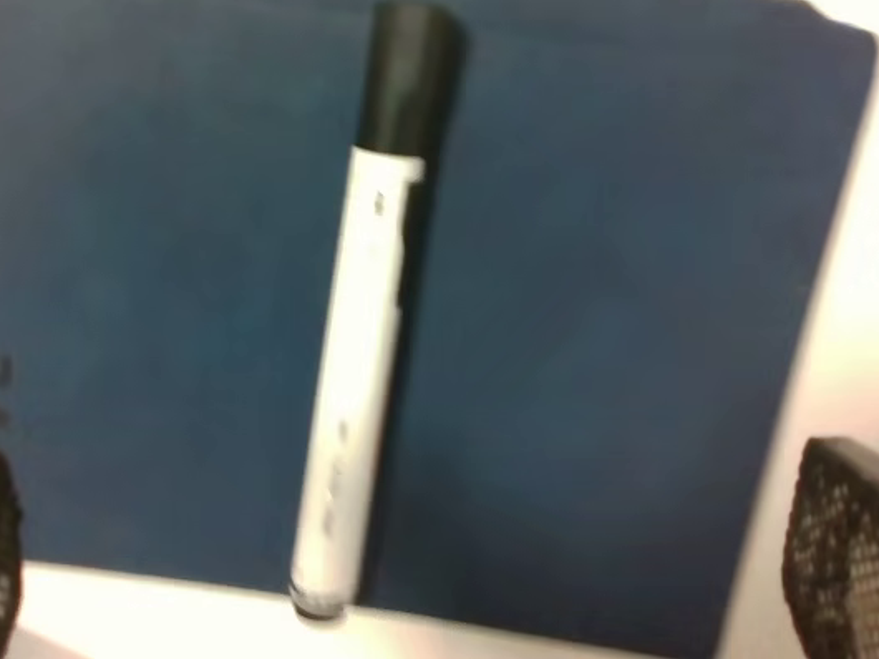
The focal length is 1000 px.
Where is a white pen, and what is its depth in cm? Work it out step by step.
Pixel: (413, 55)
Edge pixels: (319, 617), (422, 3)
Size in pixels = sqrt((422 - 319)^2 + (617 - 3)^2) = 623 px
Actual size: about 13.9 cm
Distance = focal length * actual size / size in pixels = 1000 * 13.9 / 623 = 22.3 cm
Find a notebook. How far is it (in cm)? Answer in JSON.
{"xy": [118, 92], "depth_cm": 22.2}
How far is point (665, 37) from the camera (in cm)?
20.8
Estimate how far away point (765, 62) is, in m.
0.209
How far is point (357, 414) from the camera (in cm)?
22.4
